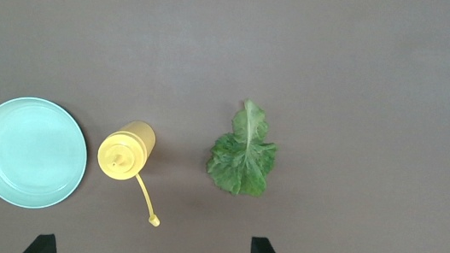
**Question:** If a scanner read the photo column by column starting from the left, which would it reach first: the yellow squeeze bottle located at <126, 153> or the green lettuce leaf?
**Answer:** The yellow squeeze bottle.

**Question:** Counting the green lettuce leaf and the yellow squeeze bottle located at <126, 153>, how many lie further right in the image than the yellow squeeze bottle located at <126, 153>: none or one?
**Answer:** One.

